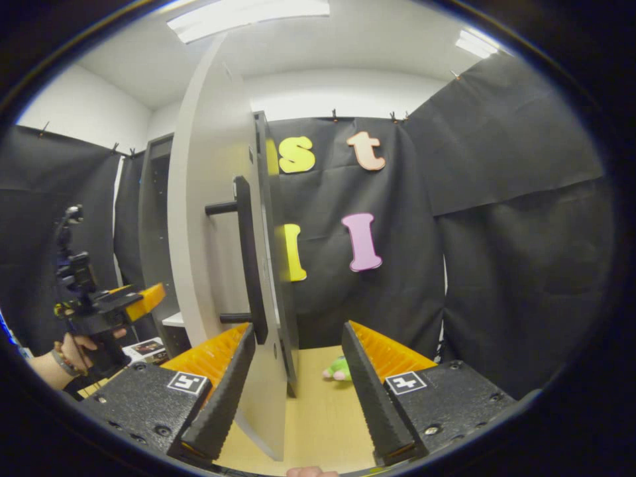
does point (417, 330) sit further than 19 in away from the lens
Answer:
Yes.
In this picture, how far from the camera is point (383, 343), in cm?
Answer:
10.4 cm or so.
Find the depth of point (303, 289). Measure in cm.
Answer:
Roughly 94.5 cm from the viewpoint.
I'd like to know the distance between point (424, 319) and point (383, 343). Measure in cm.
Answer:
Close to 105.2 cm.
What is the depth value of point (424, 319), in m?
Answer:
Around 0.924 m.
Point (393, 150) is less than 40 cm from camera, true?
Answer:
No.
